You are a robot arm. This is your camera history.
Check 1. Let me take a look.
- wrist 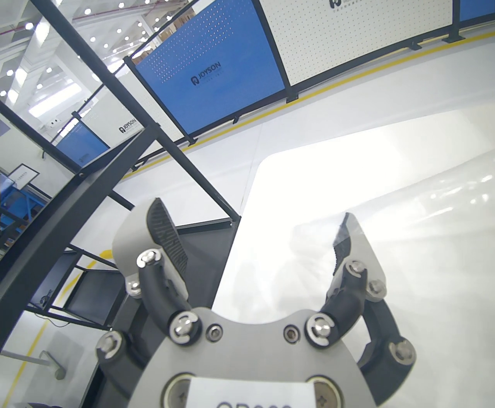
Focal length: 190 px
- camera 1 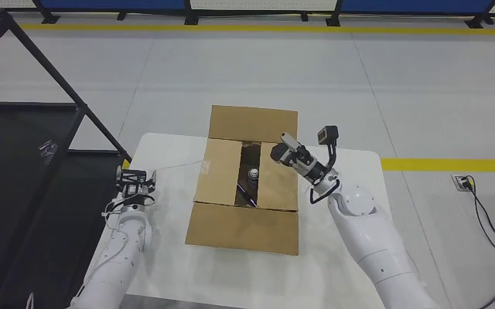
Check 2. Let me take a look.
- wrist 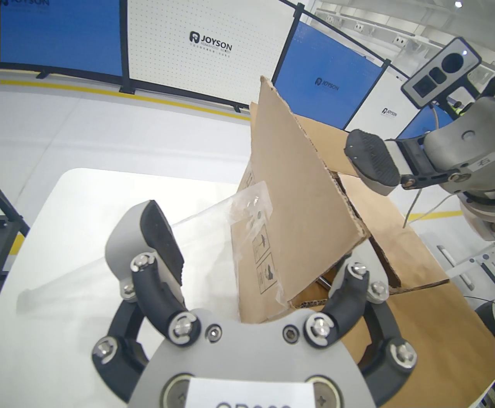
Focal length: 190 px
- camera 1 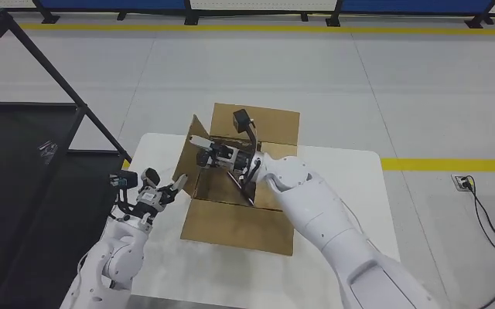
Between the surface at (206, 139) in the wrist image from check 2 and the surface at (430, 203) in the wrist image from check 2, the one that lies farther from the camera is the surface at (430, 203) in the wrist image from check 2.
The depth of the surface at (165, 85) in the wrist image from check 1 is 196.6 centimetres.
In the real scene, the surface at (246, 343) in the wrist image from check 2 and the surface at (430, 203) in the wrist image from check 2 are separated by 360.7 centimetres, point to point.
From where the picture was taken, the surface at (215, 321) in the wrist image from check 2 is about 6.2 centimetres away.
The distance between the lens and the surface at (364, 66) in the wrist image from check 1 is 168.7 centimetres.
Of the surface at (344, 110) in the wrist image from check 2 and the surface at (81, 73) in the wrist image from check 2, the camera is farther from the surface at (344, 110) in the wrist image from check 2.
